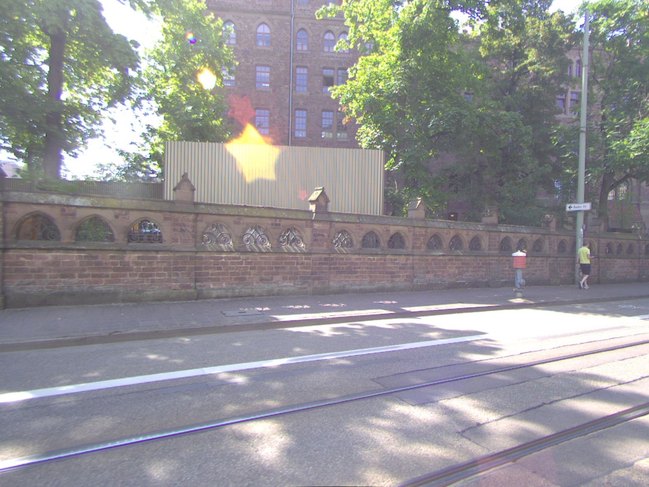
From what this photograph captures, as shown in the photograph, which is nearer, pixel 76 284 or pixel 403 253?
pixel 76 284

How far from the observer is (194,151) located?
44.1 feet

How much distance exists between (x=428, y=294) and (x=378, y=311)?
121 inches

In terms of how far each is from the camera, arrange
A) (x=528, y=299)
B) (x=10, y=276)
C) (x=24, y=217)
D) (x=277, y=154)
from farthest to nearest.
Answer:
(x=277, y=154) → (x=528, y=299) → (x=24, y=217) → (x=10, y=276)

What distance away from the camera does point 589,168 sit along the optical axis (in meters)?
19.7

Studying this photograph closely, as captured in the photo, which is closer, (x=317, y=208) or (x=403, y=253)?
(x=317, y=208)

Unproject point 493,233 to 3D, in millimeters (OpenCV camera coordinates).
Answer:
(6140, -336, 14265)

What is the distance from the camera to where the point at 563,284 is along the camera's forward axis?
50.4ft

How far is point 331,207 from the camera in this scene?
44.9 feet

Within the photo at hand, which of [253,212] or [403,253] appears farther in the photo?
[403,253]

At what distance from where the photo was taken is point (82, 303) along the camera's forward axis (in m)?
8.29

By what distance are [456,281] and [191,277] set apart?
859 cm

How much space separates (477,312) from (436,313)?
0.95 metres

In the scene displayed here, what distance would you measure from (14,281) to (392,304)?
310 inches

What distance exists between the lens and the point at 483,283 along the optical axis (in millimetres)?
14055

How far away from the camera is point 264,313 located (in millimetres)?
8082

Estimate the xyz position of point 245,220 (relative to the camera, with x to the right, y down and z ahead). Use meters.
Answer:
(-1.97, -0.55, 10.10)

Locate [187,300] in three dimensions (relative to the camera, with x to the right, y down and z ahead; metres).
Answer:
(-3.06, 1.23, 9.07)

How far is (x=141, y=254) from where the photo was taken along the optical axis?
9003mm

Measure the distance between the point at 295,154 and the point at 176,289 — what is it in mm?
6372

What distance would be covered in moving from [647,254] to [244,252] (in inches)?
818

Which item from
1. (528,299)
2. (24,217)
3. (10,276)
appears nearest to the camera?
(10,276)

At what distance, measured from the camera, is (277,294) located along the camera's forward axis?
33.2ft
